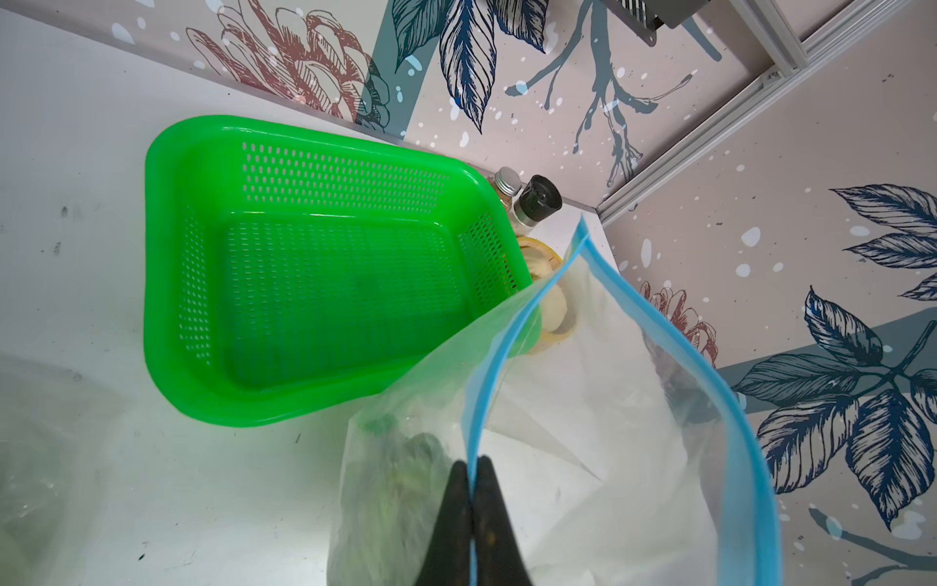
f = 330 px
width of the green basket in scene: 0.372 m.
